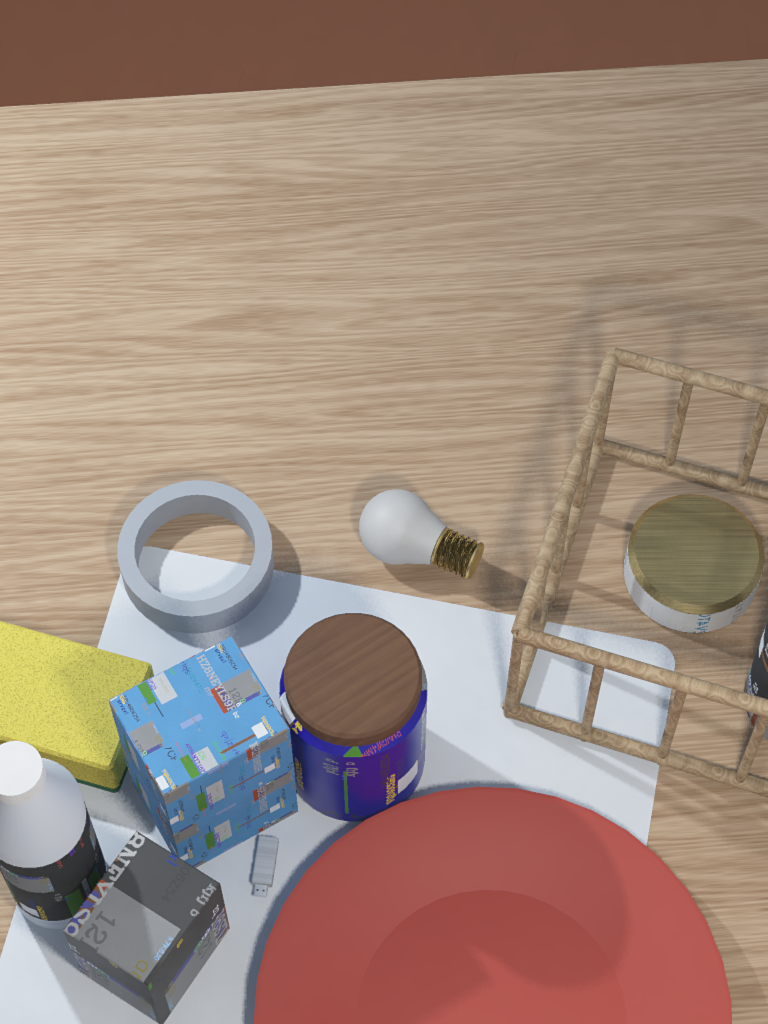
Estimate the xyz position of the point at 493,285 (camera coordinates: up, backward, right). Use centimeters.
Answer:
(15.7, -140.8, 7.6)

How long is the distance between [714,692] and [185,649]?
1.112 feet

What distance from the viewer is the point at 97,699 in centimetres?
121.2

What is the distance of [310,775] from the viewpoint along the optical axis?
116.8cm

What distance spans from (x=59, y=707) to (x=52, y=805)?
0.15 meters

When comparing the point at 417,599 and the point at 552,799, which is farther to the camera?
the point at 417,599

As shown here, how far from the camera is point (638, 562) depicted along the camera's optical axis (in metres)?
1.26

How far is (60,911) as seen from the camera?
1.16 m

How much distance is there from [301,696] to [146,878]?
13.1 centimetres

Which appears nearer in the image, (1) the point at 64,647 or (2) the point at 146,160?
(1) the point at 64,647

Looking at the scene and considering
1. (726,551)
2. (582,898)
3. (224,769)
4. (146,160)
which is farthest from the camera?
(146,160)

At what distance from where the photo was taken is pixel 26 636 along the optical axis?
123.3 cm

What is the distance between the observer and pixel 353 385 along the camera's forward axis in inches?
53.86

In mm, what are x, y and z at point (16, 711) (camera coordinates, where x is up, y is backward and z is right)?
(-118, -1209, -218)

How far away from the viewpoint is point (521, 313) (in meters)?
1.40

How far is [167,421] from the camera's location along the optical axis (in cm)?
135.4

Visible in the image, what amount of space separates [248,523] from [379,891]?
0.25 meters
